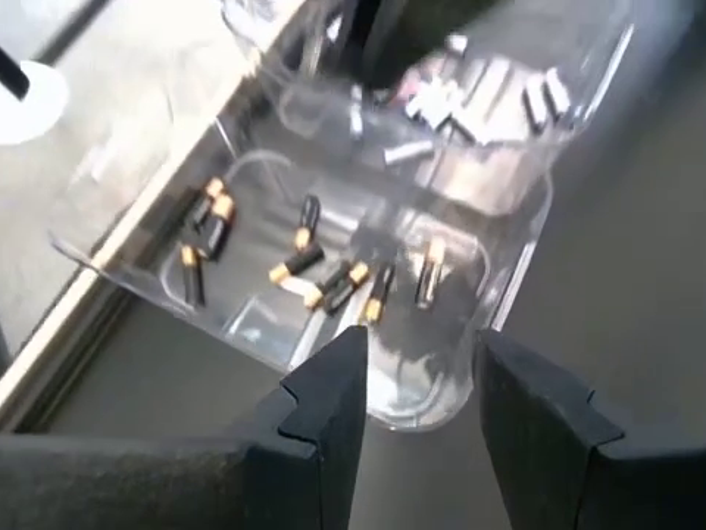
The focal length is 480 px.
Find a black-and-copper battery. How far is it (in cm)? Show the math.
Position in the image: (430, 273)
Edge pixels: (421, 308), (440, 238)
Size in the image = √((440 − 421)² + (308 − 238)²) = 73 px
True size ≈ 5.6 cm
Depth = focal length × true size ÷ size in the image = 480 × 5.6 ÷ 73 = 36.8 cm
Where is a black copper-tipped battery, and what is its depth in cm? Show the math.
Position in the image: (309, 256)
Edge pixels: (272, 280), (321, 247)
Size in the image = √((321 − 272)² + (280 − 247)²) = 59 px
True size ≈ 4.4 cm
Depth = focal length × true size ÷ size in the image = 480 × 4.4 ÷ 59 = 35.8 cm
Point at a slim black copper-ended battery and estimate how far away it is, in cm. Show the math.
Position in the image: (189, 252)
Edge pixels: (190, 244), (194, 306)
Size in the image = √((194 − 190)² + (306 − 244)²) = 62 px
True size ≈ 4.8 cm
Depth = focal length × true size ÷ size in the image = 480 × 4.8 ÷ 62 = 37.2 cm
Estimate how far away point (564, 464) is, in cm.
6.3
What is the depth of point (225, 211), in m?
0.372
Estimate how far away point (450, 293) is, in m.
0.350
